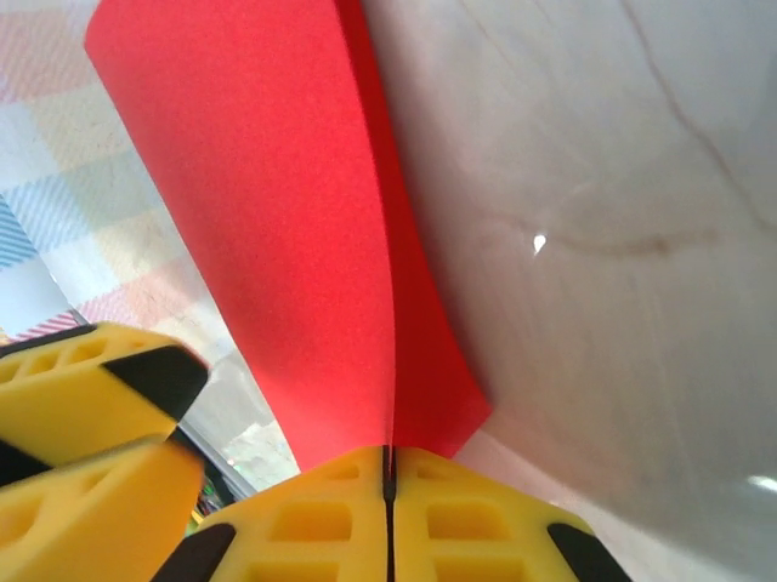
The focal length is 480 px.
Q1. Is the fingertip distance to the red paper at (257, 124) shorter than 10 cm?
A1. Yes

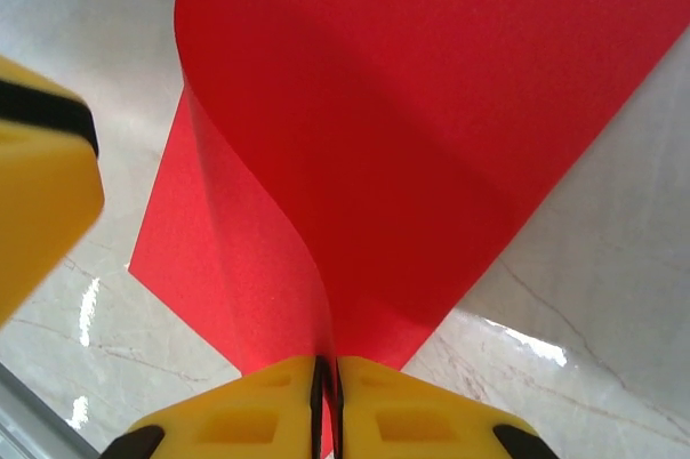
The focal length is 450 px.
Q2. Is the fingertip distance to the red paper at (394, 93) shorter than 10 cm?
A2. Yes

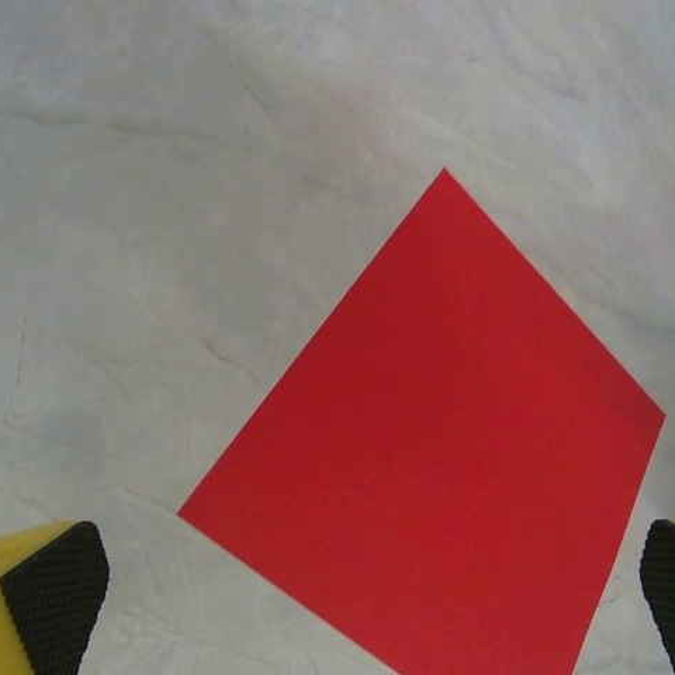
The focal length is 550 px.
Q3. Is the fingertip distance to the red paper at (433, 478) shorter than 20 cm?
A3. Yes

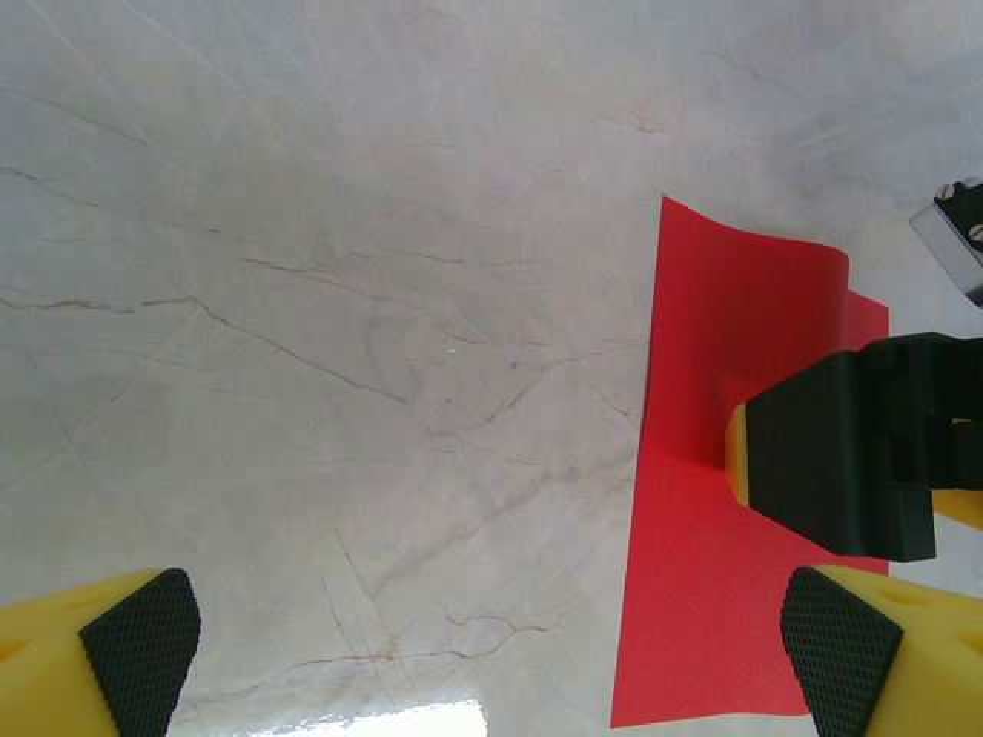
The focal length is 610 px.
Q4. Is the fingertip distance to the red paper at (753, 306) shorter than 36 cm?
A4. Yes

